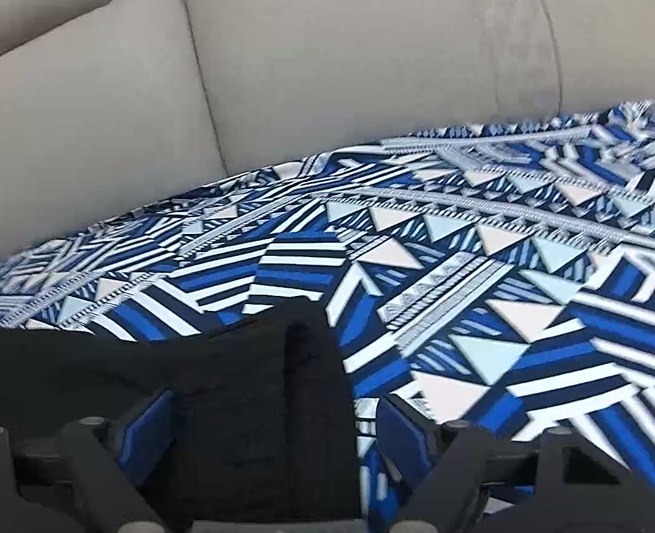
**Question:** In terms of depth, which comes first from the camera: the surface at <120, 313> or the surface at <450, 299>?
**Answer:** The surface at <450, 299>.

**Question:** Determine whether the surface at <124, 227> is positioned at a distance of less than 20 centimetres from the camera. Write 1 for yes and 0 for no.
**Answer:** 0

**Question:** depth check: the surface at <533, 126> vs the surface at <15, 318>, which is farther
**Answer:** The surface at <533, 126>.

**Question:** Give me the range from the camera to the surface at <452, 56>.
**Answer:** 41.5 centimetres.

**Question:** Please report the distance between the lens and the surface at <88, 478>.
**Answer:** 6.5 centimetres.

